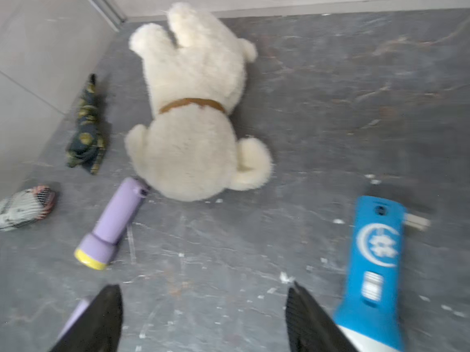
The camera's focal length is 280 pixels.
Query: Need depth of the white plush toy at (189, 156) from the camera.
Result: 29 centimeters
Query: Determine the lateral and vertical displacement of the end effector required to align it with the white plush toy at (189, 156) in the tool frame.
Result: left by 2 centimeters, then down by 6 centimeters
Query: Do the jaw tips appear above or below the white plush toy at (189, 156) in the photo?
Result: below
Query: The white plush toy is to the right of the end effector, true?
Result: nope
